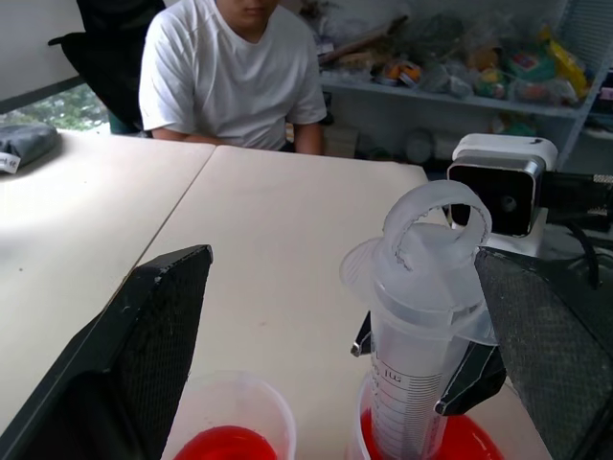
Q: How much deeper does the white T-shirt located at (235, 72) sit in the image than pixel (225, 436)? Tell me briefly.
A: Approximately 705 mm.
Q: Pixel (60, 184) and pixel (230, 130): which of them is farther from the lens? Tell me briefly.
A: Pixel (230, 130) is more distant.
Q: Give the depth of pixel (170, 138) relative to the camera. Tell me briefly.
A: Estimated at 913 mm.
Q: Which is closer to the camera if you compare pixel (246, 128) and pixel (198, 301)? Tell me briefly.
A: The closer one is pixel (198, 301).
Q: Give me the range from the camera to pixel (503, 349). Tell me briefly.
A: The camera is 89 mm from pixel (503, 349).
Q: Quick check: how far is pixel (60, 184) from the white T-shirt located at (235, 72)? Tell me briefly.
A: Just about 540 mm.
